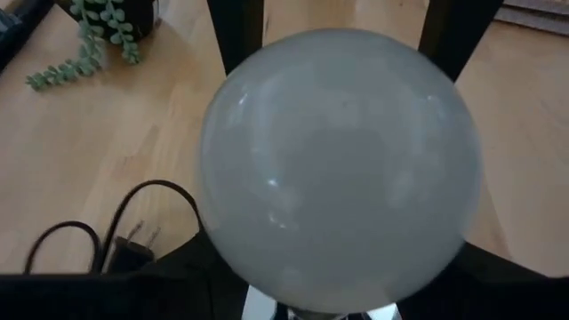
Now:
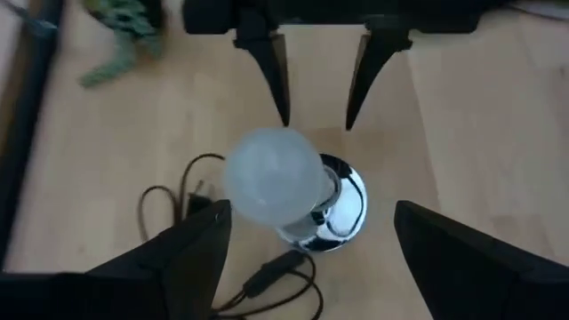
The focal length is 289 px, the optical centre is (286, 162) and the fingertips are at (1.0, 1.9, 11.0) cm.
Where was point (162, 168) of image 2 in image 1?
[98, 197]
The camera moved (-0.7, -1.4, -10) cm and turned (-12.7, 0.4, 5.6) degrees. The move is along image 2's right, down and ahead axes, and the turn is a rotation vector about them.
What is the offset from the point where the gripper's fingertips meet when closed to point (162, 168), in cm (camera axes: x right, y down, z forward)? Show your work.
In image 1: (98, 197)
Lens distortion: small
Without the rotation = (98, 197) rotated by (12.7, -0.4, -5.6) degrees = (98, 151)
Parallax in x = 98 - 162 = -64 px
Pixels from centre = 98 - 286 = -188 px
Depth = (focal length * move right - pixels from centre * move ahead) / parallax = (289 * (-0.7) - (-188) * (-10)) / (-64) = (-202.3 - 1880) / (-64) = -2082.3 / (-64) = 32.5 cm
Right of the camera ≈ -14.1 cm
Down from the camera ≈ 0.7 cm
From the fingertips = (right, down, depth) - fingertips = (-14.1, 0.7, 32.5) - (1.0, 1.9, 11.0) = (-15.1, -1.2, 21.5) cm
Between the fingers? no
